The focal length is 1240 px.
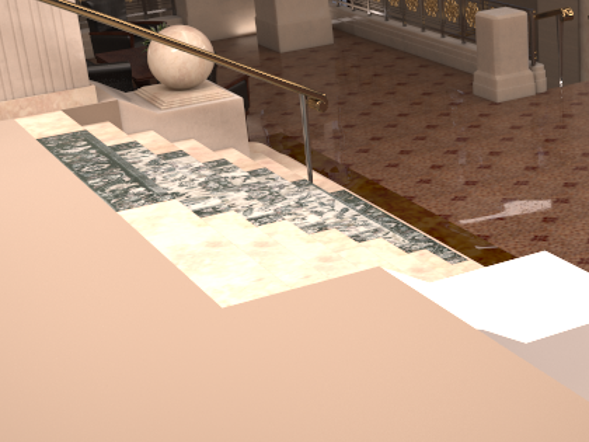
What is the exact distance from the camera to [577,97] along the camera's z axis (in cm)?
1178

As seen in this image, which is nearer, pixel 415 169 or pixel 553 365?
pixel 553 365

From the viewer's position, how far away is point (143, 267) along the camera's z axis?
5.92 m

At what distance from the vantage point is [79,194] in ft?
23.3

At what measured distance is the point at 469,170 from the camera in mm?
9978

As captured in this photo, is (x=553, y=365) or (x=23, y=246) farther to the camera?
(x=23, y=246)

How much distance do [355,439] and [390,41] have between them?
10.9 metres

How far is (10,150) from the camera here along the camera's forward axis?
26.6 feet

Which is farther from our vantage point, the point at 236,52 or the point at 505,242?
the point at 236,52

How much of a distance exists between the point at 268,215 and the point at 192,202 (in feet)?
1.44

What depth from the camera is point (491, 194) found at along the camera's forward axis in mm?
9370

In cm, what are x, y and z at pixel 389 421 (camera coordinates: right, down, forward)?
(33, 70, 426)

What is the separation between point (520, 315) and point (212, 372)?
143cm

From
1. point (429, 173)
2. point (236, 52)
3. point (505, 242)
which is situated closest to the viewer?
point (505, 242)

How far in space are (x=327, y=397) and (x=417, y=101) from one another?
798 cm

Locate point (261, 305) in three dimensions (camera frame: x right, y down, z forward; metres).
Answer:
(-0.14, 0.36, 5.35)

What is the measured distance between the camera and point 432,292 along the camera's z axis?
5.48 metres

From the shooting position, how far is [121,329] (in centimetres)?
527

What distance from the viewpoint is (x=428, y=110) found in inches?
466

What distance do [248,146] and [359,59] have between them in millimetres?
4793

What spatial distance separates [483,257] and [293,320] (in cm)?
328

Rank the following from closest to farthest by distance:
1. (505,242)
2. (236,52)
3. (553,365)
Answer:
(553,365)
(505,242)
(236,52)

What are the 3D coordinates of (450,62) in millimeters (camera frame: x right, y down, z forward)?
(1700, -1712, 13426)
